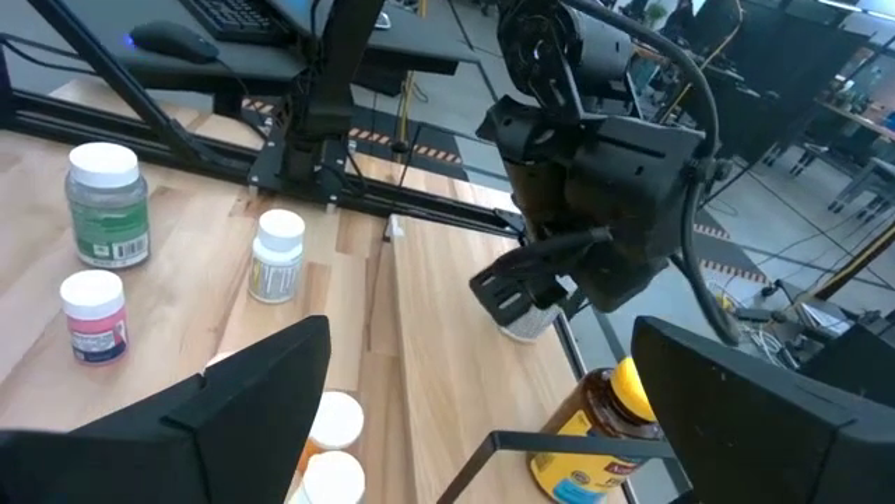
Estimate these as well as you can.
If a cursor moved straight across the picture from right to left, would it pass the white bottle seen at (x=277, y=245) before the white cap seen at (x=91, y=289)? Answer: Yes
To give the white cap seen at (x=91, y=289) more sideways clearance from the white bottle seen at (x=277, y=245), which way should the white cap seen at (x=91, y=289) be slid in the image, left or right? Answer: Left
